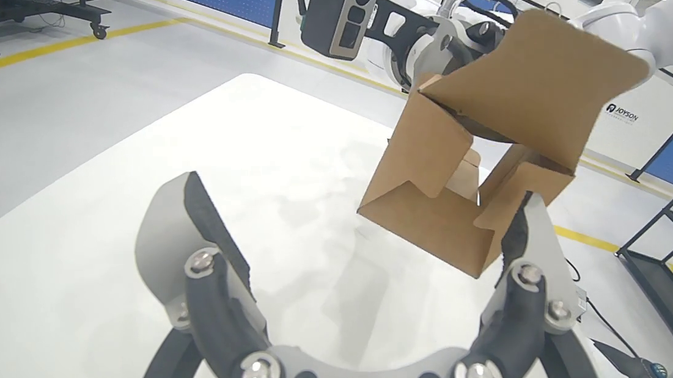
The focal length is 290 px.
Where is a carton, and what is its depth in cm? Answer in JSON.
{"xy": [546, 82], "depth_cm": 9.2}
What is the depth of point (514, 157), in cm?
14.9
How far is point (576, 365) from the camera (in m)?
0.067
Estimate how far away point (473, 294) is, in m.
0.339
